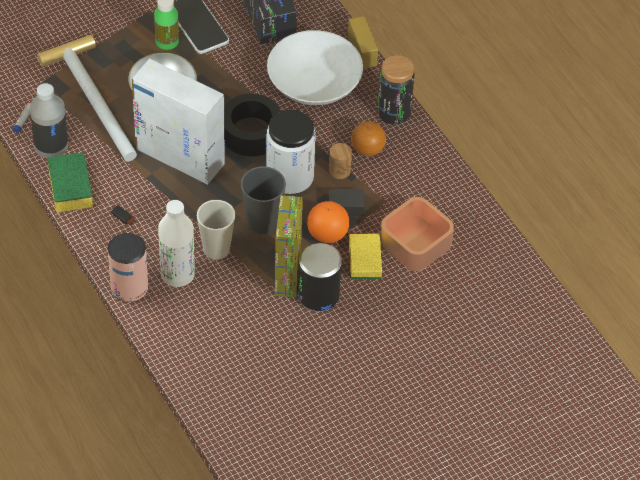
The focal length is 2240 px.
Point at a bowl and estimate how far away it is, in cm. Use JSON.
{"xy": [315, 67], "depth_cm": 428.5}
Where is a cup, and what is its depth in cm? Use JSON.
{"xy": [216, 228], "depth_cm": 401.3}
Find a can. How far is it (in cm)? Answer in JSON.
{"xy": [319, 277], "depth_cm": 386.1}
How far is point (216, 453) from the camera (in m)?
3.766
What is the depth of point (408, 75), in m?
4.107
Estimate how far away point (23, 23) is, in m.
4.339
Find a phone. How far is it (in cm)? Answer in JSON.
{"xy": [200, 25], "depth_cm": 433.6}
